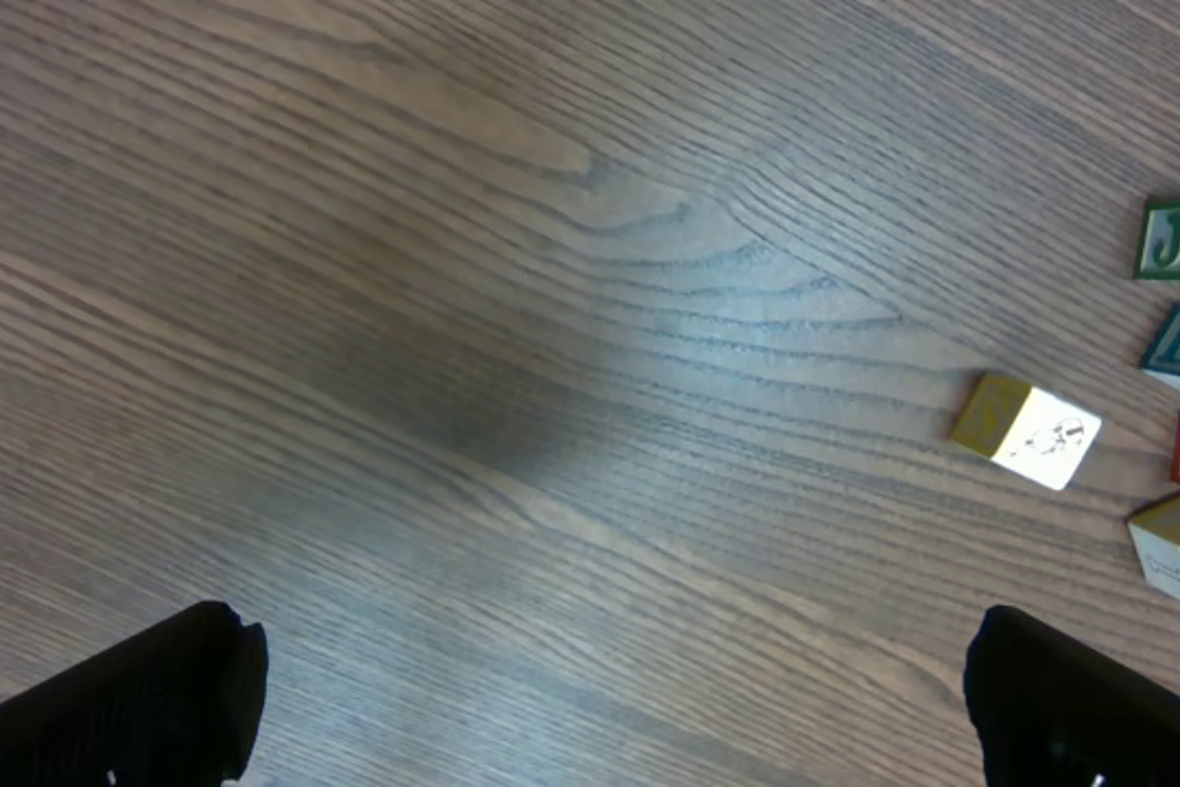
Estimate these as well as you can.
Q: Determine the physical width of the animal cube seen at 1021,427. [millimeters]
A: Best guess: 29mm.
